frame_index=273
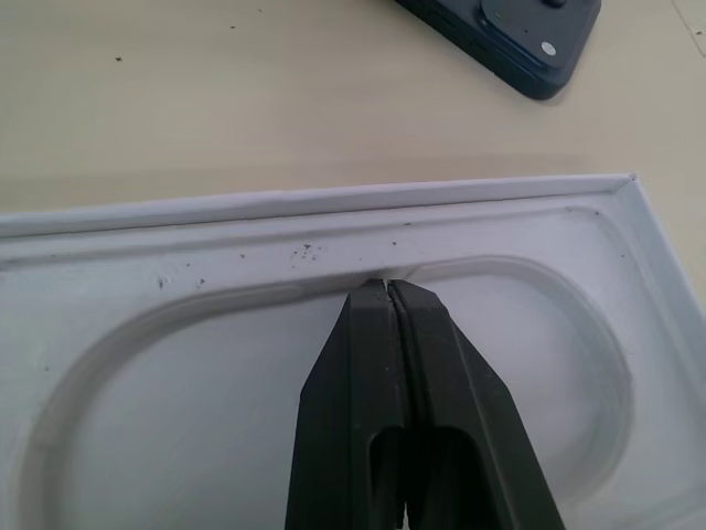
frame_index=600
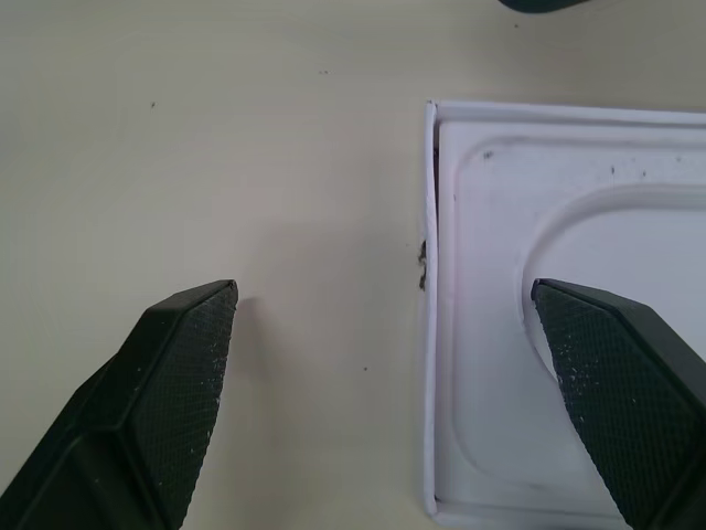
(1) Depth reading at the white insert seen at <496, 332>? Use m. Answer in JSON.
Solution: {"value_m": 0.11}
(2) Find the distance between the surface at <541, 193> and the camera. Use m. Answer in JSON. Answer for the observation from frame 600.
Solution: {"value_m": 0.12}
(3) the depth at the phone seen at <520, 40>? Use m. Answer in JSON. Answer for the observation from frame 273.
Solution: {"value_m": 0.15}
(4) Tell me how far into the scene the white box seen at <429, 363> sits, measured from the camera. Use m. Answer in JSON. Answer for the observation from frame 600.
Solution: {"value_m": 0.10}
